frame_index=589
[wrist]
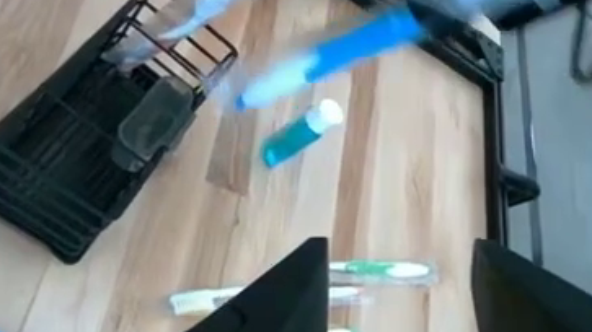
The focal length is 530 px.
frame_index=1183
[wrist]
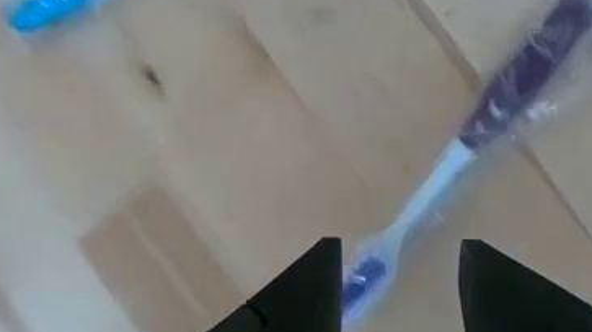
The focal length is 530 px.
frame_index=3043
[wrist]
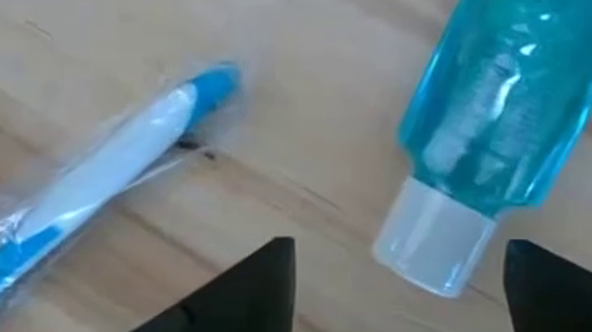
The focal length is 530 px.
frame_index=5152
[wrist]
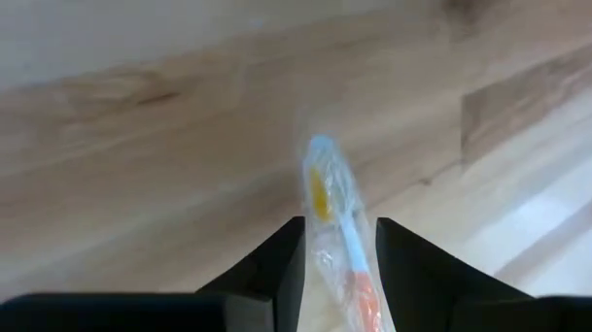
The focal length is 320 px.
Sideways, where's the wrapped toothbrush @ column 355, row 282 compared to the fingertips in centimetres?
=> 1.0 cm right
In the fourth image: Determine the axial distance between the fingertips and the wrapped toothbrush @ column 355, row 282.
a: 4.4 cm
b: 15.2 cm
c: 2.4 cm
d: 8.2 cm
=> c
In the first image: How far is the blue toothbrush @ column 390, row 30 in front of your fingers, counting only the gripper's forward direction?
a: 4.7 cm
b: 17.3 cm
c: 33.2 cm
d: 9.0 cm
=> d
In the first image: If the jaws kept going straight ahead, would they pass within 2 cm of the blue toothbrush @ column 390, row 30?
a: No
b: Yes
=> a
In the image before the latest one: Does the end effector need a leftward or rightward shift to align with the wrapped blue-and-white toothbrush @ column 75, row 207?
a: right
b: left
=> b
